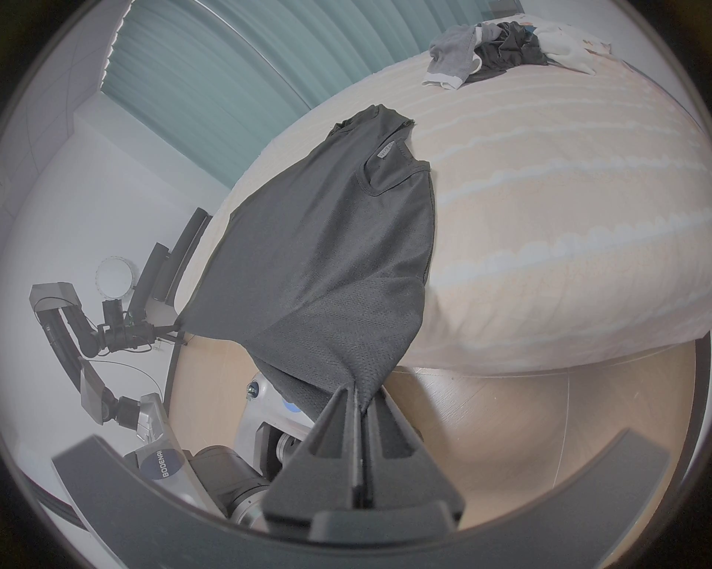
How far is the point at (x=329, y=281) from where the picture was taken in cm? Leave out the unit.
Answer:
18.1
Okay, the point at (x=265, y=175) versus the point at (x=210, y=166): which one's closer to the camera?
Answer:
point at (x=265, y=175)
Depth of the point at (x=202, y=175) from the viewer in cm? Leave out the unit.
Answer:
186.3
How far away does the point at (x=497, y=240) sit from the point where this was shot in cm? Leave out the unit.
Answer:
11.6
